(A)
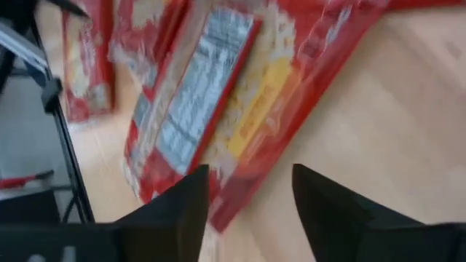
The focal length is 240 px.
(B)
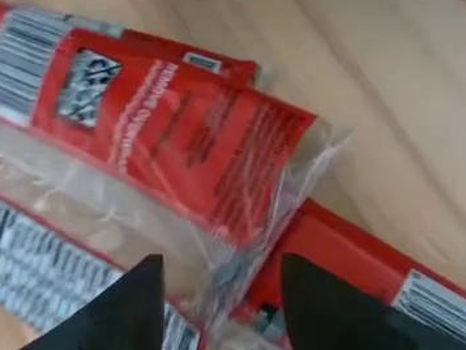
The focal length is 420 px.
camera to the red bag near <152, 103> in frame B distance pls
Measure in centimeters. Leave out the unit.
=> 12.5
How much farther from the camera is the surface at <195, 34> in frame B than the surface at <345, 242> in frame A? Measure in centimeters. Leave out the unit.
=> 9.2
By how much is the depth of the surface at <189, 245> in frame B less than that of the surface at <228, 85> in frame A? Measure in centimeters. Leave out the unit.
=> 2.9
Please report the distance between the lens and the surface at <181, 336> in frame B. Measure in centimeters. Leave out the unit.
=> 11.9
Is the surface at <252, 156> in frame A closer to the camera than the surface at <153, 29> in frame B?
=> yes
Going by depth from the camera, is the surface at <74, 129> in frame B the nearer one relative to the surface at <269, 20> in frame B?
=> yes
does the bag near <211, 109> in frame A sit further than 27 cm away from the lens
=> no
